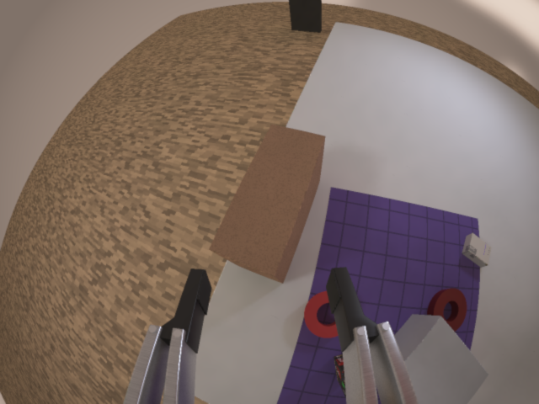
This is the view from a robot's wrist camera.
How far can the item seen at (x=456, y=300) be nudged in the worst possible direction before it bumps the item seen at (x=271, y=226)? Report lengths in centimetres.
22.5 cm
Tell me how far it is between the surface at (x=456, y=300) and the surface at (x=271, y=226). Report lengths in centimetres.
30.1 cm
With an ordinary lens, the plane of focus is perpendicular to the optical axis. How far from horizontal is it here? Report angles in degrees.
26 deg
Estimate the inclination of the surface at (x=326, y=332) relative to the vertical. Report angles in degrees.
90 deg
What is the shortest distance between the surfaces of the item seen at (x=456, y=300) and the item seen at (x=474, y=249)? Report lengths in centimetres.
6.7 cm
